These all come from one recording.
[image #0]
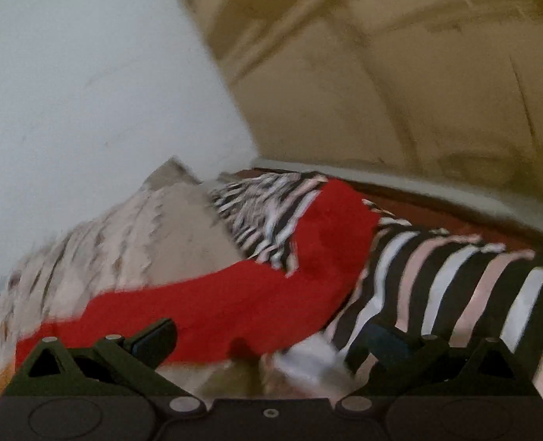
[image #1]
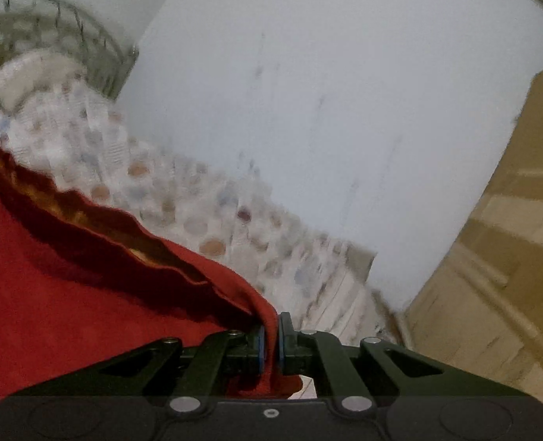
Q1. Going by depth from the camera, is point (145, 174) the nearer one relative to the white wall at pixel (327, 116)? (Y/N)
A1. Y

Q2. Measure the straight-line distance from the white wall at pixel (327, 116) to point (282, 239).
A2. 914 millimetres

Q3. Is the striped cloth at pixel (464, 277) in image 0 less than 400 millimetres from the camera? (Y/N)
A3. Y

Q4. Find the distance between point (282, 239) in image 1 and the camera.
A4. 777 millimetres

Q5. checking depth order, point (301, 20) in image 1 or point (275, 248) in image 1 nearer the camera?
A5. point (275, 248) in image 1

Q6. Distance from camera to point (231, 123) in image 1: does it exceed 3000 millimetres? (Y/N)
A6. N

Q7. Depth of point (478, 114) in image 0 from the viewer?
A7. 324 millimetres

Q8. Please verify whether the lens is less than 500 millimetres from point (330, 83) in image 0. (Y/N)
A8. N

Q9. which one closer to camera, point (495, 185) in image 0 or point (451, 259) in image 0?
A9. point (451, 259) in image 0

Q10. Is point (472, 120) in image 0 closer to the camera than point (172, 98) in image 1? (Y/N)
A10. Y

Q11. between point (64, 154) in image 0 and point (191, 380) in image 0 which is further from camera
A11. point (64, 154) in image 0

